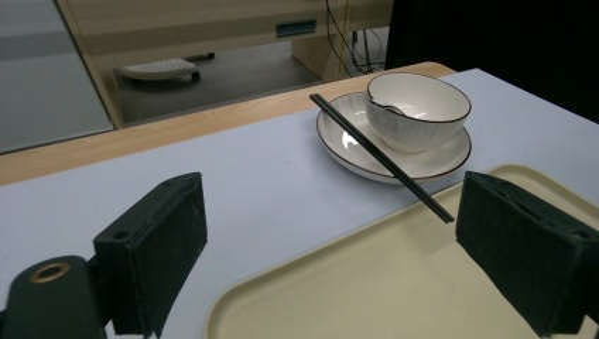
What's the depth to the surface at (x=454, y=252), in inches?
=> About 10.7 in.
What's the depth to the surface at (x=144, y=175), in inches?
=> About 13.4 in.
What's the depth to the surface at (x=332, y=61), in inches?
=> About 66.0 in.
What's the depth to the surface at (x=503, y=206), in inches?
=> About 2.9 in.
What's the depth to the surface at (x=168, y=242), in inches?
=> About 2.9 in.
What's the depth to the surface at (x=225, y=177), in inches?
=> About 13.4 in.
